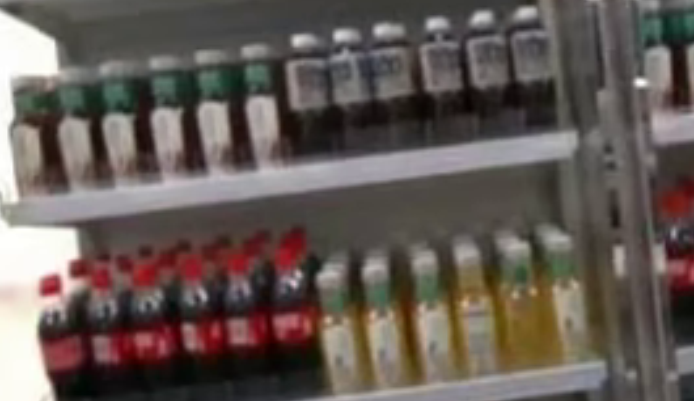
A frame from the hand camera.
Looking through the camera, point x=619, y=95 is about one hundred seventeen centimetres away.
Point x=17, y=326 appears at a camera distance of one hundred ninety-three centimetres.
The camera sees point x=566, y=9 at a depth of one hundred twenty-eight centimetres.
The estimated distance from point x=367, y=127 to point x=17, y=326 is one hundred centimetres.
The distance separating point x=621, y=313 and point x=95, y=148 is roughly eighty-three centimetres.
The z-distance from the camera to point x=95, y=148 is one hundred thirty-eight centimetres.
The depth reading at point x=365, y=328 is one hundred thirty-two centimetres.
